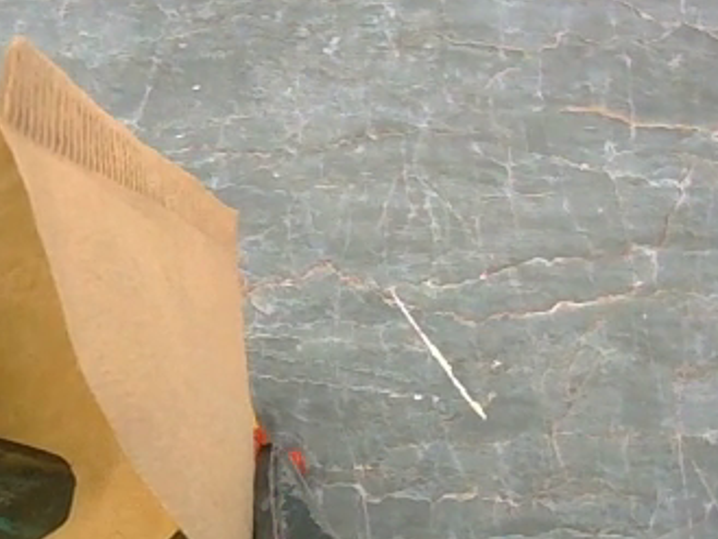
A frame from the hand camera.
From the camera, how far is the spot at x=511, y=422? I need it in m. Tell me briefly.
Close to 0.381 meters.
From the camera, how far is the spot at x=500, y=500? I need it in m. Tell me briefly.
Close to 0.367 meters.
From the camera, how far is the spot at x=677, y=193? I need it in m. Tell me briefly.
Close to 0.423 meters.
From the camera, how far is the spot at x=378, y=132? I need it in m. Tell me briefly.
Close to 0.440 meters.
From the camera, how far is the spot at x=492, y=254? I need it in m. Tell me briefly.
Close to 0.412 meters.
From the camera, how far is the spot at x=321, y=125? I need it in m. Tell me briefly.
Close to 0.443 meters.
